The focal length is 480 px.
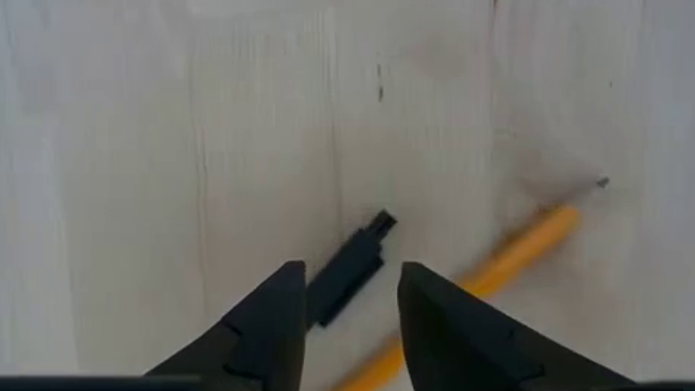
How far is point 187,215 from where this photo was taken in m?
0.153

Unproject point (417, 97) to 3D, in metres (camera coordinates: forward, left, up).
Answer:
(0.153, -0.021, 0.031)

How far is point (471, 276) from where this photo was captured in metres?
0.156

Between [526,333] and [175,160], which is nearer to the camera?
[526,333]

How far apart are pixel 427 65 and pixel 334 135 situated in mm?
36

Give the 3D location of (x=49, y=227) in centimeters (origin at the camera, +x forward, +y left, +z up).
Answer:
(15.2, 10.0, -1.1)

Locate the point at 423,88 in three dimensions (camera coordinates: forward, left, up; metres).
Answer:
(0.153, -0.023, 0.033)

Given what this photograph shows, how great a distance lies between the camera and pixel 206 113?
0.152 meters

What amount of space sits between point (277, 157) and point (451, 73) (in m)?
0.060

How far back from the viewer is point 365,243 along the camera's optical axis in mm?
152

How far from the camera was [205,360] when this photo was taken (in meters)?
0.062

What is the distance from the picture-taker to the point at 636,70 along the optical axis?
0.155 meters

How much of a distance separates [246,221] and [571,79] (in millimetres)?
111

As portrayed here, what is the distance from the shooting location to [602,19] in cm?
15.3

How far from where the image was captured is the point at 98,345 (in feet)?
0.507

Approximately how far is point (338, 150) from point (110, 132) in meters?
0.075

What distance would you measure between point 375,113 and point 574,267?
0.262 feet

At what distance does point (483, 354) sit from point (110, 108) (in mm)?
137

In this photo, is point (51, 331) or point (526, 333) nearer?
point (526, 333)

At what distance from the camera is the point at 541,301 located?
0.517 ft
